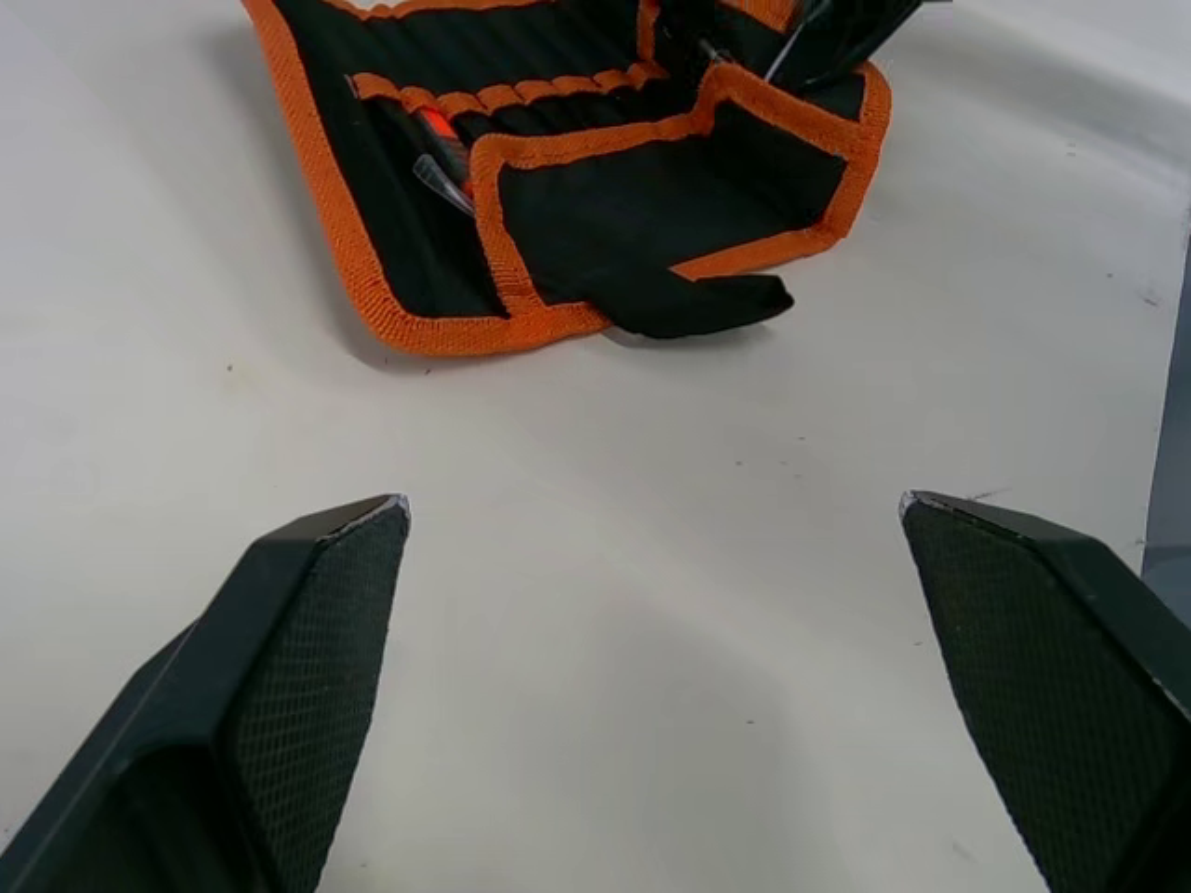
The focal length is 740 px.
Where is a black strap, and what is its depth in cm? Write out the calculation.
Position in the image: (698, 306)
Endpoints: (537, 282), (777, 315)
Apparent size = √((777 − 537)² + (315 − 282)²) = 242 px
True size ≈ 6.5 cm
Depth = focal length × true size / apparent size = 740 × 6.5 / 242 = 19.9 cm
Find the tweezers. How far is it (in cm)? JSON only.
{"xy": [440, 175], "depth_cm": 19.6}
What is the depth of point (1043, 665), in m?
0.071
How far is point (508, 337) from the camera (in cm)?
18.2
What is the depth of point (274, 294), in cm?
19.6
